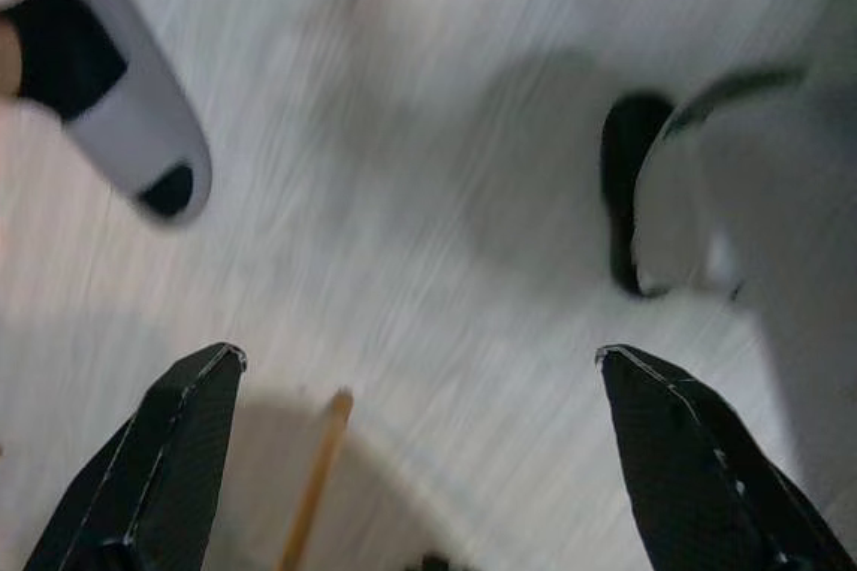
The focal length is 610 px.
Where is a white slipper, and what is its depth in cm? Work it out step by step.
Position in the image: (141, 135)
Opposite edges: (76, 116), (169, 68)
Apparent size = √((169 − 76)² + (116 − 68)²) = 105 px
Real size ≈ 10.1 cm
Depth = focal length × real size ÷ apparent size = 610 × 10.1 ÷ 105 = 58.7 cm
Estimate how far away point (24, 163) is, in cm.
67.3
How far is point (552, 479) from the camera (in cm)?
69.5
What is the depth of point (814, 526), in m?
0.07
